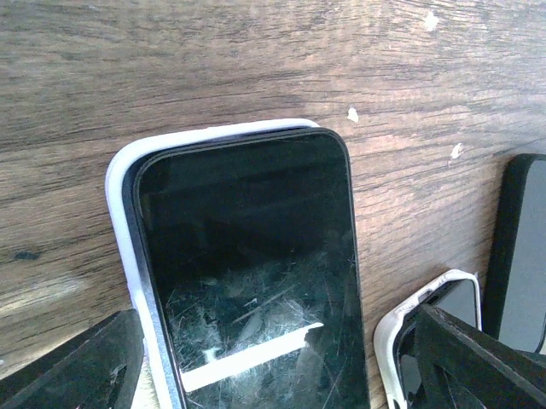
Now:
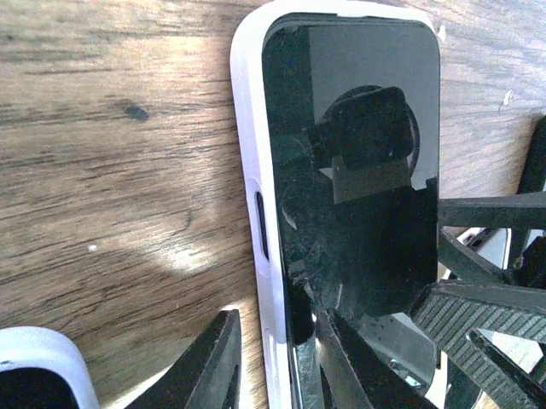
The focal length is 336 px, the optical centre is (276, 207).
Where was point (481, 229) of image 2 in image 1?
[440, 284]
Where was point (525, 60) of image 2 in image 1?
[473, 112]
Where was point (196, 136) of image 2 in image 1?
[88, 260]
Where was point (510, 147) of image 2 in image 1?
[472, 195]
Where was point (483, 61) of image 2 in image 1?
[414, 126]
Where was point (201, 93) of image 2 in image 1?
[88, 226]
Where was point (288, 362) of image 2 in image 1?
out of view
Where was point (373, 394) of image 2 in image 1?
on the gripper
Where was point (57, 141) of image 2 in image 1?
out of view
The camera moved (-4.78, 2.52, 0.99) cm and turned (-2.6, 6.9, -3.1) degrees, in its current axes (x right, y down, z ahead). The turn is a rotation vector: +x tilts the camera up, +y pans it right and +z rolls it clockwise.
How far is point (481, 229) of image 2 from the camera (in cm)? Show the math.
In image 1: (440, 284)
Lens distortion: small
Without the rotation = (440, 284) rotated by (2.6, -6.9, 3.1) degrees = (388, 272)
Parallax in x = 388 - 481 = -93 px
Pixels from centre = 388 - 276 = 112 px
Depth = (focal length × move right - pixels from centre × move ahead) / parallax = (336 × (-4.78) - 112 × 0.99) / (-93) = (-1606.08 - 110.88) / (-93) = -1716.96 / (-93) = 18.5 cm
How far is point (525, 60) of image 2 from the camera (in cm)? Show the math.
In image 1: (473, 112)
Lens distortion: small
Without the rotation = (473, 112) rotated by (2.6, -6.9, 3.1) degrees = (429, 111)
Parallax in x = 429 - 525 = -96 px
Pixels from centre = 429 - 276 = 153 px
Depth = (focal length × move right - pixels from centre × move ahead) / parallax = (336 × (-4.78) - 153 × 0.99) / (-96) = (-1606.08 - 151.47) / (-96) = -1757.55 / (-96) = 18.3 cm
